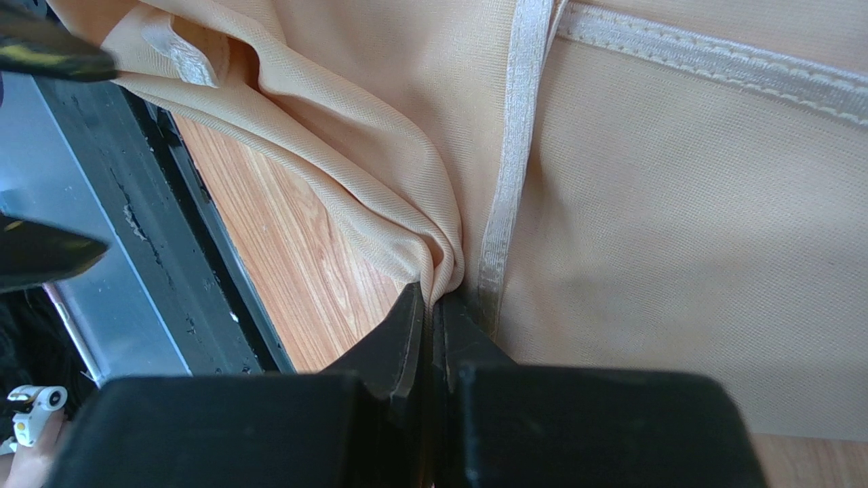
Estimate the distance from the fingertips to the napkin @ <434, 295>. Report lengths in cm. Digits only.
2.3

